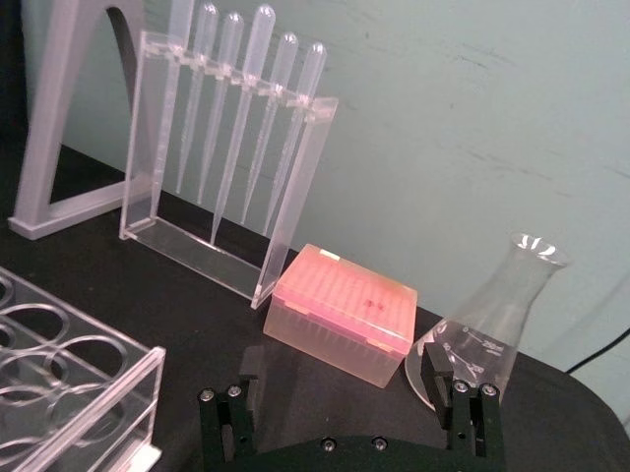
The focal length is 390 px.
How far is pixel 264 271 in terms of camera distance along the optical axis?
0.35 m

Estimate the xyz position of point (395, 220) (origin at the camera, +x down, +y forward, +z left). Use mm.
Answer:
(-30, 727, -152)

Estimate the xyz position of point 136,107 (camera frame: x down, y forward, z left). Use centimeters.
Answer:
(-10.7, 31.8, 14.7)

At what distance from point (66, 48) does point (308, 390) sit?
326mm

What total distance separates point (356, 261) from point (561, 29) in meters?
0.50

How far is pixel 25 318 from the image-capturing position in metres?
0.27

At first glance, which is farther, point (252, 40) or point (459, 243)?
point (459, 243)

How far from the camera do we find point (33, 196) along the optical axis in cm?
33.1

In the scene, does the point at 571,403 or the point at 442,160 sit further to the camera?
the point at 442,160

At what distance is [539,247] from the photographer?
0.29 metres

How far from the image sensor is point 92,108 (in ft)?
2.80

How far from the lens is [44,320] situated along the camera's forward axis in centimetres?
27.3

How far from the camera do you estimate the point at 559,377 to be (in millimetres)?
414

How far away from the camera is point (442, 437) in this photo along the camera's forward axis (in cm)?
30.1

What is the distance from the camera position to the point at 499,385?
12.09 inches

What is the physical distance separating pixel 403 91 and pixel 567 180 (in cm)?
29.7

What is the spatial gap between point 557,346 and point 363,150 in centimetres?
52.6

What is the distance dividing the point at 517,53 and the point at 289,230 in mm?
457

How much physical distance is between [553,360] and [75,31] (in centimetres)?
88.9

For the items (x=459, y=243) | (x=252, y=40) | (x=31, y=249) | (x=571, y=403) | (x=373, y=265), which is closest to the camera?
(x=252, y=40)

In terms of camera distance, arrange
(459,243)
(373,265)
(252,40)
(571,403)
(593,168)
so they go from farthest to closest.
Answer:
1. (373,265)
2. (459,243)
3. (593,168)
4. (571,403)
5. (252,40)

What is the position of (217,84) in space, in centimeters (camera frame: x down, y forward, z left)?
(-12.2, 30.7, 7.7)

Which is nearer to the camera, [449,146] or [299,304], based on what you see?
[299,304]
